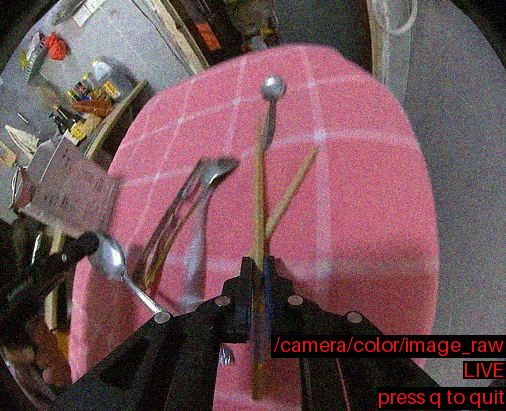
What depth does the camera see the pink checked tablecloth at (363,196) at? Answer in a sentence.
The camera depth at the pink checked tablecloth at (363,196) is 0.112 m.
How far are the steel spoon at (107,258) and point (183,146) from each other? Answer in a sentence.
The distance of the steel spoon at (107,258) from point (183,146) is about 0.164 m.
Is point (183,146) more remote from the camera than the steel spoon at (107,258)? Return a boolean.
true
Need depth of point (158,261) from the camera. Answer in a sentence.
Along the camera's viewing axis, point (158,261) is 0.157 m out.
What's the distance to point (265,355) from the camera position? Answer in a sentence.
From the viewpoint of this photo, point (265,355) is 0.091 m away.
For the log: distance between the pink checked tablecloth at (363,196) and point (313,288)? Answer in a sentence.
The estimated distance from point (313,288) to the pink checked tablecloth at (363,196) is 0.067 m.
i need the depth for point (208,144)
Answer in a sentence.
Seen from the camera, point (208,144) lies at a depth of 0.210 m.
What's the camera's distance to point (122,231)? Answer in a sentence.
The estimated depth of point (122,231) from the camera is 0.203 m.
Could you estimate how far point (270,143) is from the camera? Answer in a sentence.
Along the camera's viewing axis, point (270,143) is 0.163 m out.
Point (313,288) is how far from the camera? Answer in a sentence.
The camera's distance to point (313,288) comes out to 0.107 m.
